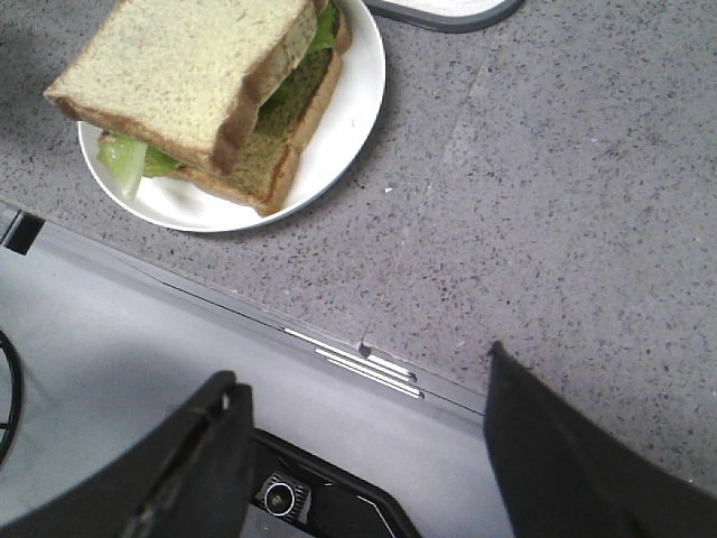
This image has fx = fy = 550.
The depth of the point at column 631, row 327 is 26.6 cm.
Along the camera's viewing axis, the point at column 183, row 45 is 27.7 cm out.
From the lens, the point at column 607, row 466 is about 7.4 cm away.
